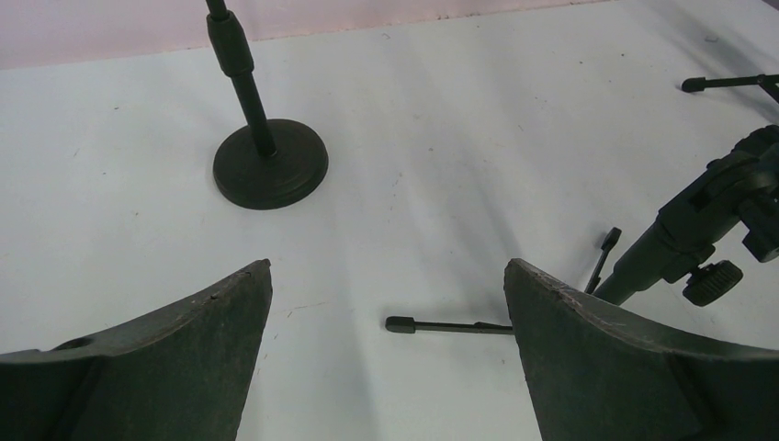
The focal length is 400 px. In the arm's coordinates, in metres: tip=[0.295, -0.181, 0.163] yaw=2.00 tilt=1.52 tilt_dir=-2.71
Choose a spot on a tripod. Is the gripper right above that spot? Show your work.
Tripod: at (731, 197)
Where the gripper would land: (389, 383)
Gap right in the picture: about 0.118 m
Gap up in the picture: about 0.013 m
Picture right, in the arm's axes = (cos(yaw), sin(yaw)) = (cos(2.00), sin(2.00)) = (-0.416, 0.909)
Picture up, in the arm's axes = (-sin(yaw), cos(yaw)) = (-0.909, -0.416)
Move = gap right * picture right + gap up * picture up = 0.118 * (-0.416, 0.909) + 0.013 * (-0.909, -0.416) = (-0.061, 0.102) m
Target = tip + move = (0.295, -0.181) + (-0.061, 0.102) = (0.234, -0.079) m
Length of the move = sqrt((-0.061)^2 + 0.102^2) = 0.119 m
Lined up (within 0.02 m)? 0.119 >= 0.02, so no
